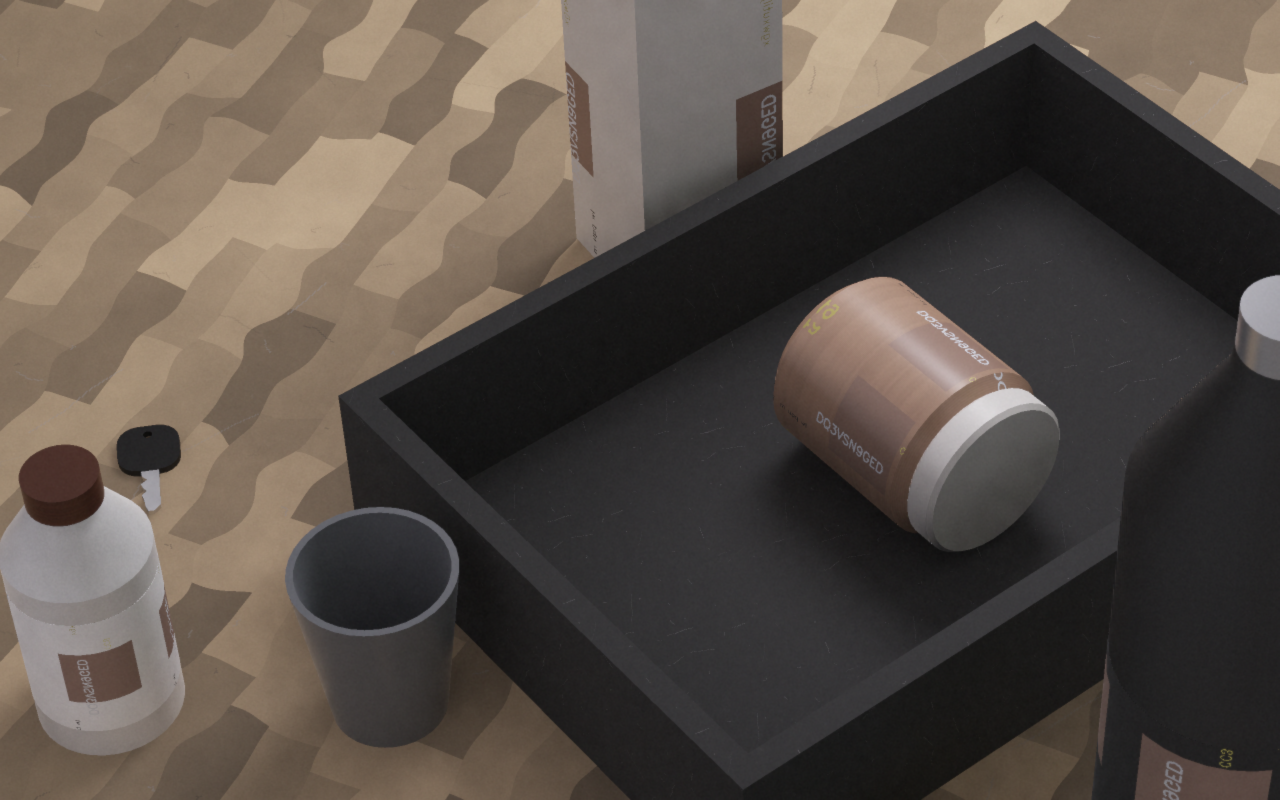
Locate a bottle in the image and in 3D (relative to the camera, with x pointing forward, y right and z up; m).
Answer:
(90,608), at (1.200, -0.206, -0.078)

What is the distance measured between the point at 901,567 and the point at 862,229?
0.625ft

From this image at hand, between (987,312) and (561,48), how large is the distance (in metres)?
0.278

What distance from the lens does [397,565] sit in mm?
1256

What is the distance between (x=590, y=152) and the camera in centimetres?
141.0

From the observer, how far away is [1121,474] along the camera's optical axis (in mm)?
1344

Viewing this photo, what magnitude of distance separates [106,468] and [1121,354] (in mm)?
442

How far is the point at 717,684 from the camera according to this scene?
1270 mm

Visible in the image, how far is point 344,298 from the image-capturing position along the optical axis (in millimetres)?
1444

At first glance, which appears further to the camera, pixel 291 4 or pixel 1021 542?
pixel 291 4

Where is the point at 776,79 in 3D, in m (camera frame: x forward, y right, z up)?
(1.377, 0.059, 0.138)

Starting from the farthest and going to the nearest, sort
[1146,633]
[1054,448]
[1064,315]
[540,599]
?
[1064,315] → [1054,448] → [540,599] → [1146,633]

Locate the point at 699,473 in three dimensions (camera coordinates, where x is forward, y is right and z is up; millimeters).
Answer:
(1354, 25, -31)

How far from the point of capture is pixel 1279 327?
96.0 centimetres

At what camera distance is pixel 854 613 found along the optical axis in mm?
1294

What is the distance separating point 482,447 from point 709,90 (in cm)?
17.9

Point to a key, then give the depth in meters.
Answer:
(149, 458), 1.371 meters

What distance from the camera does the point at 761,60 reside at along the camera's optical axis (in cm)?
136.4

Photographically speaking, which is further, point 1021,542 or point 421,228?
point 421,228
